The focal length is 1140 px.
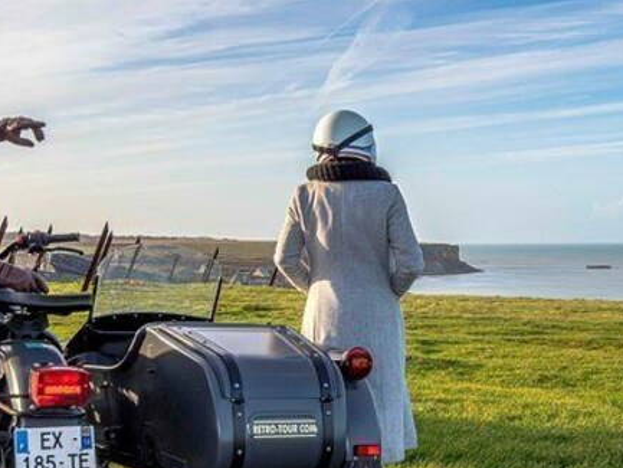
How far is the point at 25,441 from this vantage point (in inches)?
169

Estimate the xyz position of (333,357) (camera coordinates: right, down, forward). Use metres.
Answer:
(0.09, 0.54, 4.99)

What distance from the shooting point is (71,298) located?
199 inches

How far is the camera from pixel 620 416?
1009 centimetres

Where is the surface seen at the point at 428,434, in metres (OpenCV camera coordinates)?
(0.91, 1.56, 8.84)

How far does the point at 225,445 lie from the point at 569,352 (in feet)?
43.5

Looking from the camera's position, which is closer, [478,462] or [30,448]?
[30,448]

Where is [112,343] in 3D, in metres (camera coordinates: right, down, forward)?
(-0.98, 0.54, 5.62)

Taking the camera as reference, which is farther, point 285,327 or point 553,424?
point 553,424

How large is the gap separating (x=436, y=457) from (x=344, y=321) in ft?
8.03

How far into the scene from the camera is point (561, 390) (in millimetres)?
12397

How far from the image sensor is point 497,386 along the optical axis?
12631 millimetres

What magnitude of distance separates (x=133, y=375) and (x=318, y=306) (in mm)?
1193

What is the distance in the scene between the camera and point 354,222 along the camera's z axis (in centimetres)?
580

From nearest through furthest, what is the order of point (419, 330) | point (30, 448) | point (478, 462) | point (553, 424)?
1. point (30, 448)
2. point (478, 462)
3. point (553, 424)
4. point (419, 330)

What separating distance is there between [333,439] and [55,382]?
3.81ft

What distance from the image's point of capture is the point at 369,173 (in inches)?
229

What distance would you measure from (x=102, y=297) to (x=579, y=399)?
705 centimetres

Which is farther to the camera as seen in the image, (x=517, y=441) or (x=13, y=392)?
(x=517, y=441)

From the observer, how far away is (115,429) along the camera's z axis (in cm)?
517

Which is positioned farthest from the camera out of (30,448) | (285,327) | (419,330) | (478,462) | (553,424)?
(419,330)

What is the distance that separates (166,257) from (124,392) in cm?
99

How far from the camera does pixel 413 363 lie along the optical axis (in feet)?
48.3
